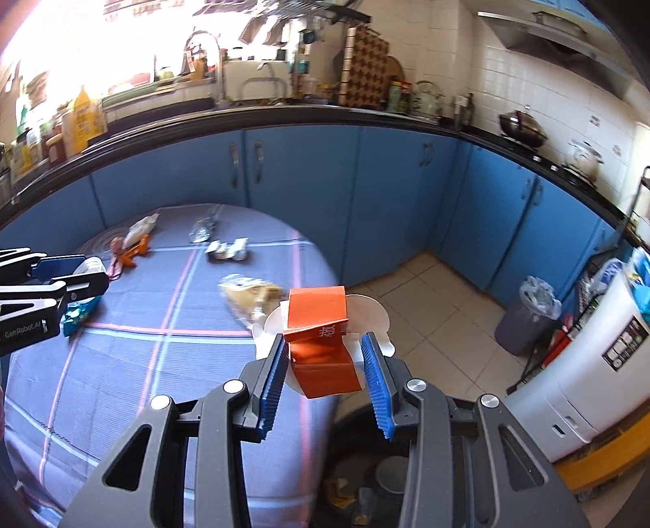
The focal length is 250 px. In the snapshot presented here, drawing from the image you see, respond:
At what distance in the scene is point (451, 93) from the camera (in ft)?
3.653

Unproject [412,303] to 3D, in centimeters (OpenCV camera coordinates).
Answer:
(42.9, 13.1, 116.3)

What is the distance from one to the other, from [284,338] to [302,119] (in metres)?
0.636

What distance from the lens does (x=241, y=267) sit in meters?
0.333

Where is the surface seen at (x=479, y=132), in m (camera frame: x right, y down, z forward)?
(1.059, -0.985, 1.251)

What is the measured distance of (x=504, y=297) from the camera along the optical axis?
111.5 centimetres

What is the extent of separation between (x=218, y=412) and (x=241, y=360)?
179mm

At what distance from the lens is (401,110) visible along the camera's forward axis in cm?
126.6

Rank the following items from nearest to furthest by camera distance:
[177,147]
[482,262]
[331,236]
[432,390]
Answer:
[432,390] < [177,147] < [331,236] < [482,262]

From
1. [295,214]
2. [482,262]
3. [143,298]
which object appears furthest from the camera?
[482,262]

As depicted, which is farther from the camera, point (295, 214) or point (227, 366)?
point (295, 214)

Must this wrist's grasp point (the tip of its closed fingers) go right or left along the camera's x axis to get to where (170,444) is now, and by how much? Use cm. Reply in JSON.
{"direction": "left", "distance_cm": 4.6}

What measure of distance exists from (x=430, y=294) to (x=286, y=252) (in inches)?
41.57

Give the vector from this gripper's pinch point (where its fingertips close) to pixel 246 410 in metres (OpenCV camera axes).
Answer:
(-0.026, 0.006, -0.060)

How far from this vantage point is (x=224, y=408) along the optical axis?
2.51 inches

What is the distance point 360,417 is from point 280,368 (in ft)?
0.813

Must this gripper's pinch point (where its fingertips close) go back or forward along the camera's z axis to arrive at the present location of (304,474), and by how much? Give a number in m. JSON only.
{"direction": "forward", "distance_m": 0.023}

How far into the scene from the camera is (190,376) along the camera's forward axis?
206mm

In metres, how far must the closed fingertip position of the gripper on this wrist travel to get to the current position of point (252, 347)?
0.138

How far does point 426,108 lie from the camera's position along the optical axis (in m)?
1.117

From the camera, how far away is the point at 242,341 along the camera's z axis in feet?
0.803

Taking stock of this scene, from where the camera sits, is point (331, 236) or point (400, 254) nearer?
point (331, 236)

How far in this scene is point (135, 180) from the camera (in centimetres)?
40.1

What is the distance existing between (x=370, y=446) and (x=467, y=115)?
1.840 metres

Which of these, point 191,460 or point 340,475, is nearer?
point 191,460

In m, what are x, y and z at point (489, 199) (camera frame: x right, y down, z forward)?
(0.827, -0.387, 1.013)
